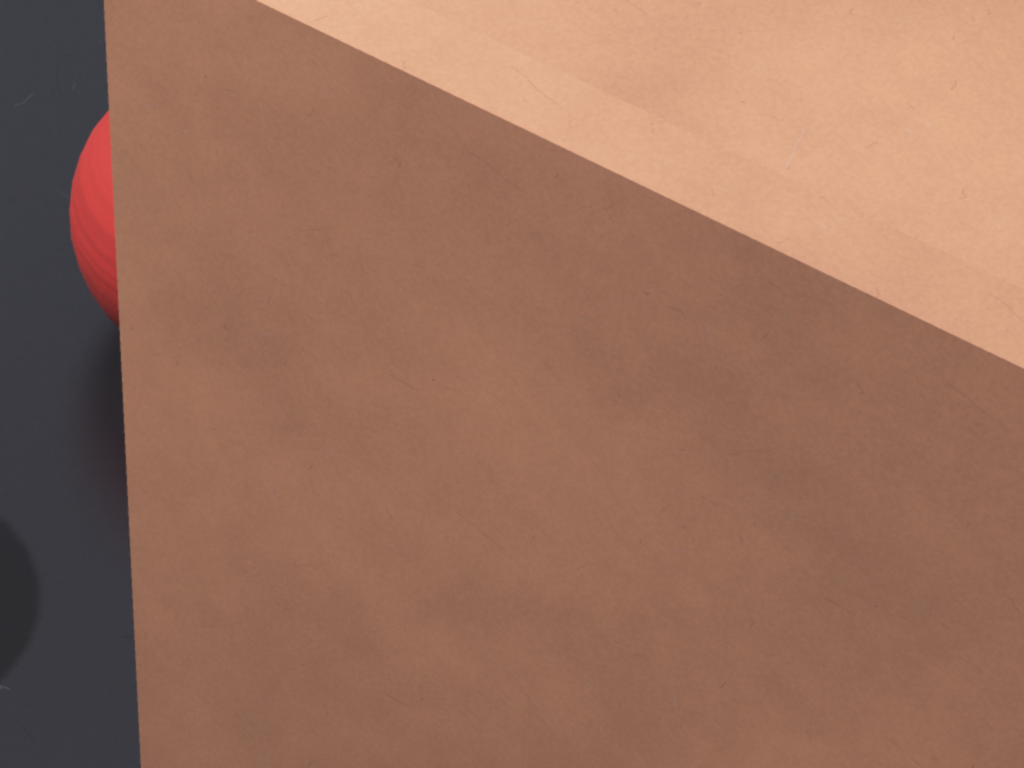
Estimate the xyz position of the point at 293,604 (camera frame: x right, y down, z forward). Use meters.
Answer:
(-0.037, 0.037, 0.669)

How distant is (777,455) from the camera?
571 mm

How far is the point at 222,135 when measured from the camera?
1.967ft

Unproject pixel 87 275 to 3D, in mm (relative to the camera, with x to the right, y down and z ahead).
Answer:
(-101, -26, 945)

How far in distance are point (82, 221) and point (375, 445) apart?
1.067ft

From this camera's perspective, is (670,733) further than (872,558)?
Yes

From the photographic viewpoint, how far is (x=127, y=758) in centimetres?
88.7

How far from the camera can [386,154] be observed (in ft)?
1.902

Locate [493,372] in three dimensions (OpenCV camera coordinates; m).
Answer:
(-0.003, -0.002, 0.598)

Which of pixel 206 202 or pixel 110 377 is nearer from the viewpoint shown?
pixel 206 202

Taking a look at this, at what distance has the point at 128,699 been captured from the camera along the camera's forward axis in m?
0.899

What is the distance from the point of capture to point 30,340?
0.974 metres

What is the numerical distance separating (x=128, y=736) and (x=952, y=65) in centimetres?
37.4

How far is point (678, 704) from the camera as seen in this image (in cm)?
62.3

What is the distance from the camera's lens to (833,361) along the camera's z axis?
552 millimetres

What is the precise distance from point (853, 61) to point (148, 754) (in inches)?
8.88

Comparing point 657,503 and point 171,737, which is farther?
point 171,737

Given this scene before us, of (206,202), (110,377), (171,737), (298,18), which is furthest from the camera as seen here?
(110,377)

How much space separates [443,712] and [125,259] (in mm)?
95

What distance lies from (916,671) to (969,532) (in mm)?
34

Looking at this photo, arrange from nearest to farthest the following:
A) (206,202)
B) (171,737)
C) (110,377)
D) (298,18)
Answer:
(298,18), (206,202), (171,737), (110,377)

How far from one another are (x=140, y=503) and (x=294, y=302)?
7.6 centimetres

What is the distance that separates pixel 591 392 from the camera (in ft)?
1.926
